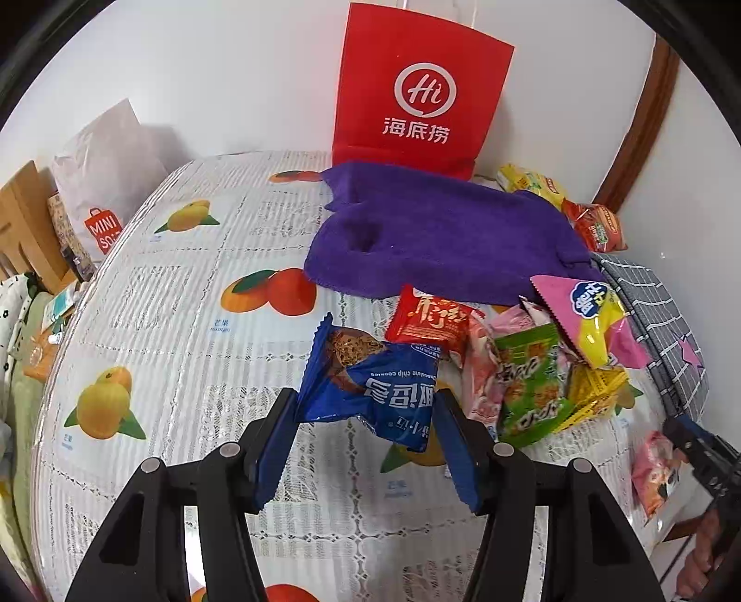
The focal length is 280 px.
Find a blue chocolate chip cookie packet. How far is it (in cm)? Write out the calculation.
Position in the image: (382, 383)
Edges: (306, 365), (432, 397)
Span in pixels = sqrt((432 - 306)^2 + (397 - 365)^2) = 130 px
Real span: about 5.3 cm
Depth = focal length * real span / span in pixels = 280 * 5.3 / 130 = 11.4 cm
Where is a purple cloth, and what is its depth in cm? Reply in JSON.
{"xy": [446, 237], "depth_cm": 30.8}
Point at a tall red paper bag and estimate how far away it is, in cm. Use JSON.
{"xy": [420, 80], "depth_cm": 26.4}
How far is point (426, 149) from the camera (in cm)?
35.5
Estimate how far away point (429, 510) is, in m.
0.139
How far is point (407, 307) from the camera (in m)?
0.220
